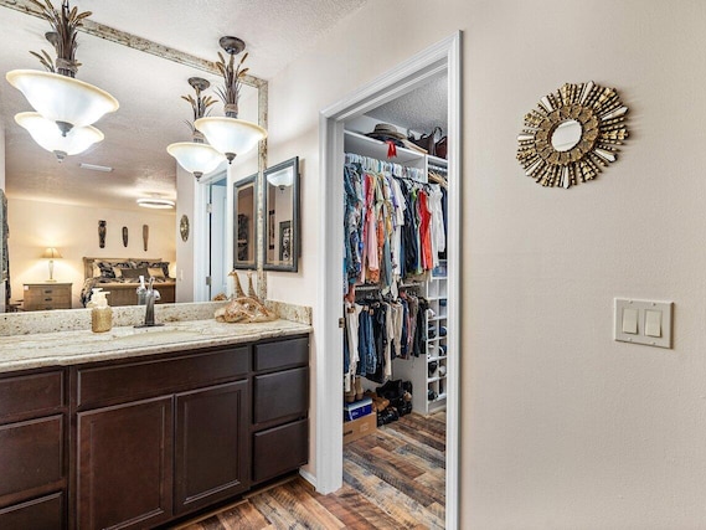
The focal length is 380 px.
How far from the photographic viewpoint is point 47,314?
186 centimetres

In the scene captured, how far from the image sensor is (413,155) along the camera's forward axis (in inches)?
126

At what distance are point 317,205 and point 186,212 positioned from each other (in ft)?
2.82

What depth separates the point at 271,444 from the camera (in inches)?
82.8

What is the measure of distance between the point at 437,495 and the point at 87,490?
1726mm

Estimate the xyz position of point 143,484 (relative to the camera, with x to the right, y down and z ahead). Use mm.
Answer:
(-943, 984, 1677)

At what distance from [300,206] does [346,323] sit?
902 millimetres

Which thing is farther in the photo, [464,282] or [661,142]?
[464,282]

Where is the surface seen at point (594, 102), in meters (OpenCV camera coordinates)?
(0.67, -0.46, 1.11)

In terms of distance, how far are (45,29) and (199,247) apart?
4.29ft

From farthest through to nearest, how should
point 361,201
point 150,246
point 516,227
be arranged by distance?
point 361,201 > point 150,246 > point 516,227

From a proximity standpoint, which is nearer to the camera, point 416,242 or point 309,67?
point 309,67

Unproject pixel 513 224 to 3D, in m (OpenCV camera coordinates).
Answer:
(0.53, -0.14, 1.30)

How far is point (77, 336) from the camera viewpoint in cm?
179

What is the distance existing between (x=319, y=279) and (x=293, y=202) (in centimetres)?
52

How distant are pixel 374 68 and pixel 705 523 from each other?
1939mm

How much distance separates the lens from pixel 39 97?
131 cm

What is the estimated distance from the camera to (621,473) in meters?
1.07

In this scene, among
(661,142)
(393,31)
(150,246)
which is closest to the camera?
(661,142)

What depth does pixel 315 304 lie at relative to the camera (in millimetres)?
2213

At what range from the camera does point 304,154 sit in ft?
7.51

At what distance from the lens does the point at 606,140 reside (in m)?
1.09
